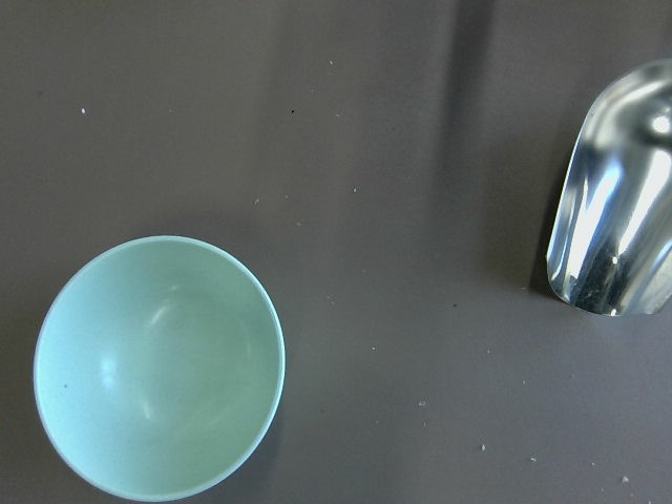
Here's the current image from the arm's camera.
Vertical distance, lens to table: 31 centimeters
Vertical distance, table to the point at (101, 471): 4 centimeters
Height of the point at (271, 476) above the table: 0 centimeters
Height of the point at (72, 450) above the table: 5 centimeters
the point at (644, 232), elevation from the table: 2 centimeters
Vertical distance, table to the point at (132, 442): 2 centimeters
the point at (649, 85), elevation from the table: 3 centimeters
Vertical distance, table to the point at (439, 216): 0 centimeters
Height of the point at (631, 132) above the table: 3 centimeters
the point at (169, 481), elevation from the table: 4 centimeters
